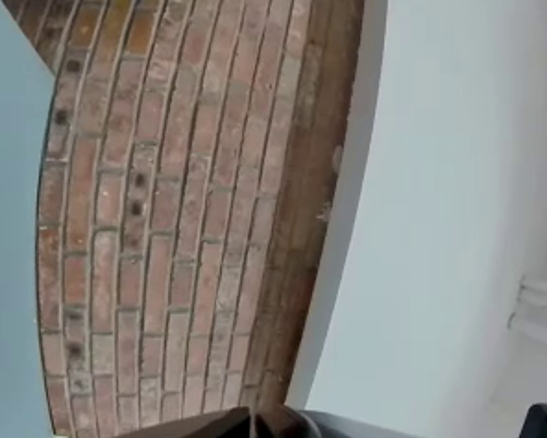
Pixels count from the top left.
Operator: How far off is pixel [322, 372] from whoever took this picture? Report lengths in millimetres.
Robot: 651 mm
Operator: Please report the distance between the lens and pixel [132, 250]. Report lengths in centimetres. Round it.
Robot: 56 cm
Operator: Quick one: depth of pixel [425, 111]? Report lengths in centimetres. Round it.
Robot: 71 cm
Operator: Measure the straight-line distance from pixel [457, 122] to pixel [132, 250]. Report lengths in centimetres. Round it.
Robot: 95 cm
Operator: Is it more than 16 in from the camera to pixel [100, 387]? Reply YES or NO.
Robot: YES
